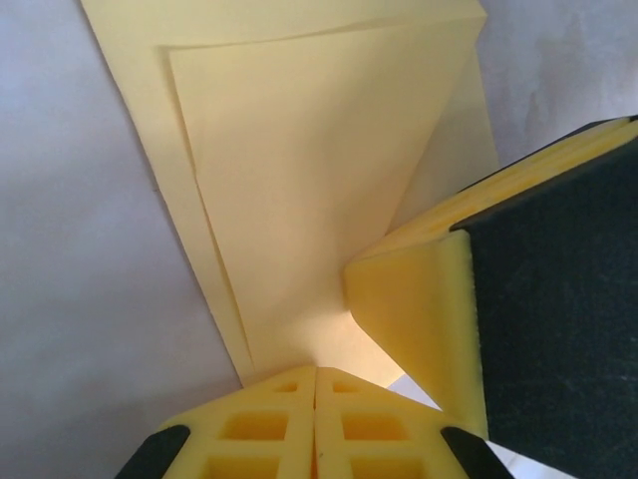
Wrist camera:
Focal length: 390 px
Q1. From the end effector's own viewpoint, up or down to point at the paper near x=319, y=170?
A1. Up.

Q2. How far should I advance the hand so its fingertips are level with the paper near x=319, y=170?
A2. 1.9 centimeters.

